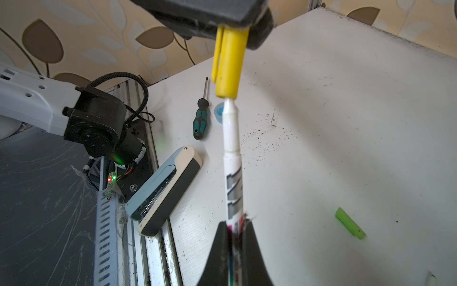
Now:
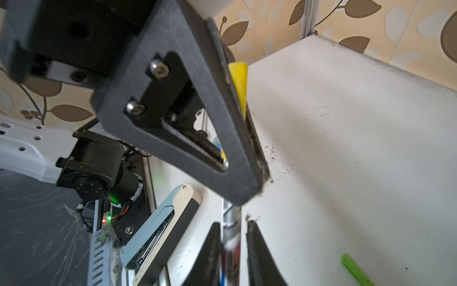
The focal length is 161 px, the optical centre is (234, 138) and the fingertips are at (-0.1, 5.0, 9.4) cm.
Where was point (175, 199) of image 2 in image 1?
[176, 159]
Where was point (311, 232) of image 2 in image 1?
[308, 190]
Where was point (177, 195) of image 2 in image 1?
[179, 155]
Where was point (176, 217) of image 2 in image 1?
[177, 174]
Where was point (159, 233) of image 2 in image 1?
[161, 188]
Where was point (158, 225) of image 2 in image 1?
[160, 182]
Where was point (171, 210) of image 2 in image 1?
[172, 168]
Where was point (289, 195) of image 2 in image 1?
[287, 158]
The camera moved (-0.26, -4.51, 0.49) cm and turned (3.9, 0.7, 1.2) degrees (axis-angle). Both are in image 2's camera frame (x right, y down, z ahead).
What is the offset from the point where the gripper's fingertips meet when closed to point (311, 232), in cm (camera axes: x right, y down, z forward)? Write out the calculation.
Same point in image 1: (308, 190)
Lens distortion: small, but non-square pixels can throw off triangulation
Estimated depth ≈ 26.4 cm
Right of the camera ≈ 12.8 cm
Down from the camera ≈ 14.4 cm
From the fingertips = (right, down, depth) − fingertips = (12.8, 14.4, 26.4) − (-0.1, 5.0, 9.4) = (12.9, 9.4, 17.0) cm
Between the fingers? no
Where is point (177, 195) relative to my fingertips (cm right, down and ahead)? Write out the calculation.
Same point in image 1: (179, 155)
Lens distortion: small, but non-square pixels can throw off triangulation
Estimated depth ≈ 29.6 cm
Right of the camera ≈ -10.5 cm
Down from the camera ≈ 9.8 cm
From the fingertips = (right, down, depth) − fingertips = (-10.5, 9.8, 29.6) − (-0.1, 5.0, 9.4) = (-10.4, 4.8, 20.2) cm
Between the fingers? no
